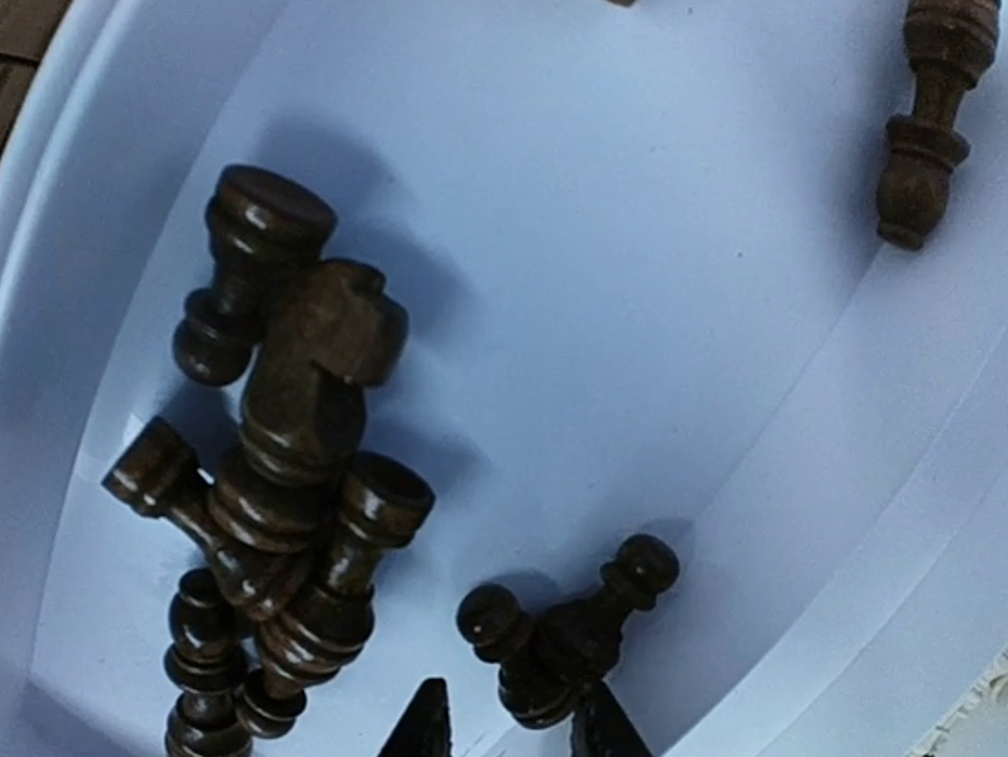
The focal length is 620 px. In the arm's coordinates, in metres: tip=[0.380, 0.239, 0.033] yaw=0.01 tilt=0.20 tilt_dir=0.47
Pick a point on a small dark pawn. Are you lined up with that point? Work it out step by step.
Small dark pawn: pixel (496, 624)
Spot straight below the gripper: (503, 674)
Error right in the image ~ -0.001 m
Error up in the image ~ 0.010 m
Image right, in the arm's axes = (cos(yaw), sin(yaw)) = (cos(0.01), sin(0.01)) = (1.000, 0.010)
Image up, in the arm's axes = (-sin(yaw), cos(yaw)) = (-0.010, 1.000)
Move = error right * image right + error up * image up = -0.001 * (1.000, 0.010) + 0.010 * (-0.010, 1.000) = (-0.001, 0.010) m
Target = tip + move = (0.380, 0.239) + (-0.001, 0.010) = (0.379, 0.249) m
Length of the move = sqrt((-0.001)**2 + 0.010**2) = 0.010 m
Lined up (within 0.02 m)? 0.010 < 0.02, so yes
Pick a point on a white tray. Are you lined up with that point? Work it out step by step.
White tray: pixel (609, 201)
Spot straight below the gripper: (503, 674)
Error right in the image ~ 0.017 m
Error up in the image ~ 0.078 m
Image right, in the arm's axes = (cos(yaw), sin(yaw)) = (cos(0.01), sin(0.01)) = (1.000, 0.010)
Image up, in the arm's axes = (-sin(yaw), cos(yaw)) = (-0.010, 1.000)
Move = error right * image right + error up * image up = 0.017 * (1.000, 0.010) + 0.078 * (-0.010, 1.000) = (0.016, 0.078) m
Target = tip + move = (0.380, 0.239) + (0.016, 0.078) = (0.396, 0.317) m
Length of the move = sqrt(0.016**2 + 0.078**2) = 0.080 m
Lined up (within 0.02 m)? 0.080 >= 0.02, so no
